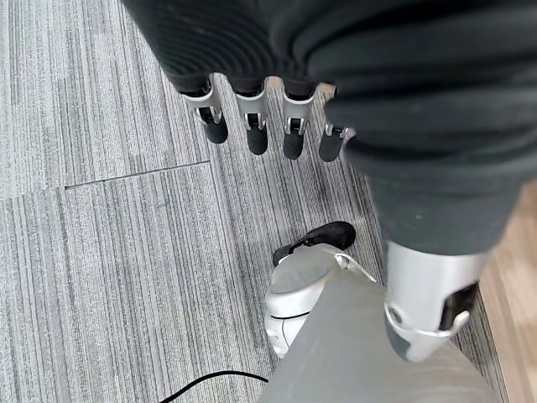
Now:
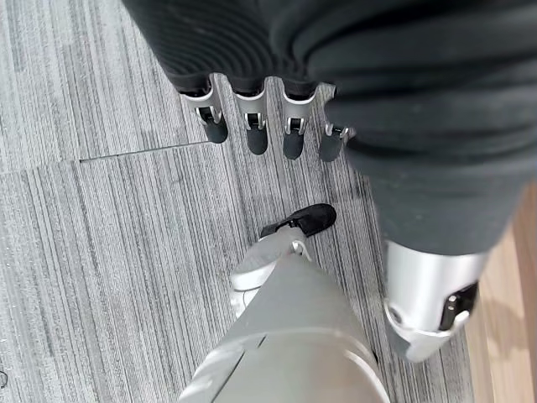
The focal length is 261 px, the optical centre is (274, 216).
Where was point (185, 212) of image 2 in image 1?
[170, 238]
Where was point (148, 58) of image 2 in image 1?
[140, 86]
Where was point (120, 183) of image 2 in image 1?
[104, 209]
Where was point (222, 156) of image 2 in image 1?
[212, 177]
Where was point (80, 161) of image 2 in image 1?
[66, 188]
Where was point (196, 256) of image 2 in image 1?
[181, 286]
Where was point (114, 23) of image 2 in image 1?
[108, 57]
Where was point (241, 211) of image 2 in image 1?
[231, 234]
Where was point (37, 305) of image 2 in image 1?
[8, 343]
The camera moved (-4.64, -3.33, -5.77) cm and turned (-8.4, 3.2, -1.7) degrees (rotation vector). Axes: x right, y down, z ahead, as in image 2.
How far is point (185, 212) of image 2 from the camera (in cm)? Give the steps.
In image 1: (170, 238)
Lens distortion: small
Corrected for the turn = (170, 238) rotated by (8.4, -3.2, 1.7) degrees = (153, 196)
Disparity in x = 153 - 185 = -32 px
Pixels from centre = 153 - 274 = -121 px
Depth = (focal length * move right - pixels from centre * move ahead) / disparity = (261 * (-4.64) - (-121) * (-5.77)) / (-32) = (-1211.04 - 698.17) / (-32) = -1909.21 / (-32) = 59.7 cm
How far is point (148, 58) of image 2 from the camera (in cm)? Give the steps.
In image 1: (140, 86)
Lens distortion: small
Corrected for the turn = (140, 86) rotated by (8.4, -3.2, 1.7) degrees = (112, 24)
Disparity in x = 112 - 148 = -36 px
Pixels from centre = 112 - 274 = -162 px
Depth = (focal length * move right - pixels from centre * move ahead) / disparity = (261 * (-4.64) - (-162) * (-5.77)) / (-36) = (-1211.04 - 934.74) / (-36) = -2145.78 / (-36) = 59.6 cm
